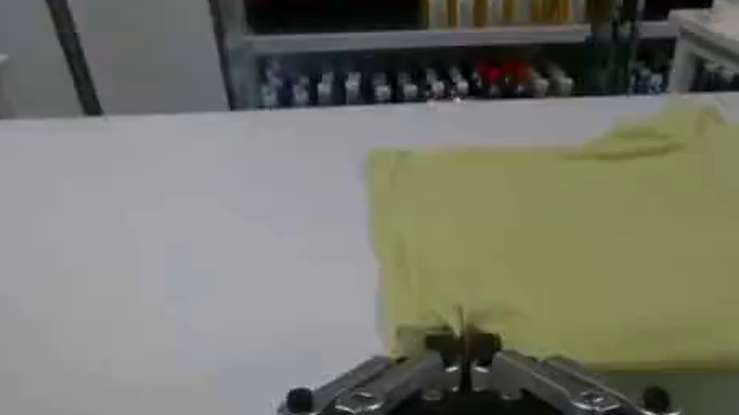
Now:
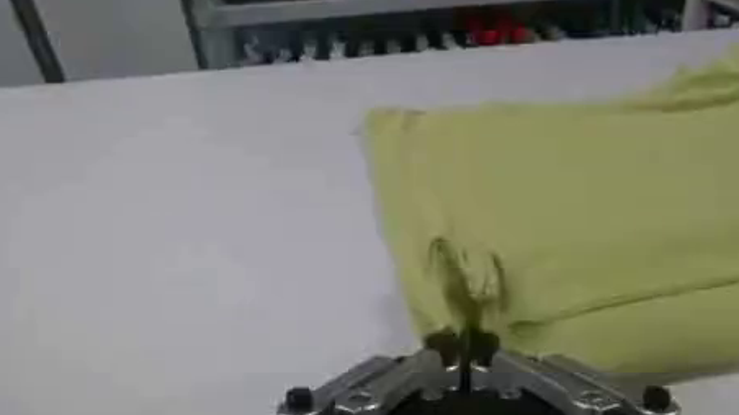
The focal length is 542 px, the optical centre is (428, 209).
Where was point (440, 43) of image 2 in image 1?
[449, 77]
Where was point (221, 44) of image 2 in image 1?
[246, 69]
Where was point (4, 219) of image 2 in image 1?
[95, 234]
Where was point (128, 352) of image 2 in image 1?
[204, 340]
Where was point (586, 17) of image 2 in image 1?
[585, 58]
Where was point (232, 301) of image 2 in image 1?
[278, 307]
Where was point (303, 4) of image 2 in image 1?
[324, 38]
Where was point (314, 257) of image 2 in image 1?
[338, 277]
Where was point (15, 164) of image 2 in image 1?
[96, 187]
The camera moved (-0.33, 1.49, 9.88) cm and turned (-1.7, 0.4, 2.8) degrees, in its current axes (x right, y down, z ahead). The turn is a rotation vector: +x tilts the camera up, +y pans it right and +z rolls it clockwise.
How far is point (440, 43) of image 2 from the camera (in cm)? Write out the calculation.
Same point in image 1: (449, 77)
Lens distortion: small
With the camera's turn undone = (449, 77) rotated by (1.7, -0.4, -2.8) degrees = (438, 59)
Shift in y = 59 − 43 = 16 px
Pixels from centre = 59 − 209 = -150 px
Depth = (focal length × move down − pixels from centre × move ahead) ÷ shift = (542 × 1.49 − (-150) × 9.88) ÷ 16 = (807.58 − (-1482)) ÷ 16 = 2289.58 ÷ 16 = 143.1 cm
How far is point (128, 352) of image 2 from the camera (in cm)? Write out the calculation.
Same point in image 1: (204, 340)
Lens distortion: small
With the camera's turn undone = (204, 340) rotated by (1.7, -0.4, -2.8) degrees = (207, 334)
Shift in x = 207 − 128 = 79 px
Pixels from centre = 207 − 428 = -221 px
Depth = (focal length × move right − pixels from centre × move ahead) ÷ shift = (542 × (-0.33) − (-221) × 9.88) ÷ 79 = (-178.86 − (-2183.48)) ÷ 79 = 2004.62 ÷ 79 = 25.4 cm
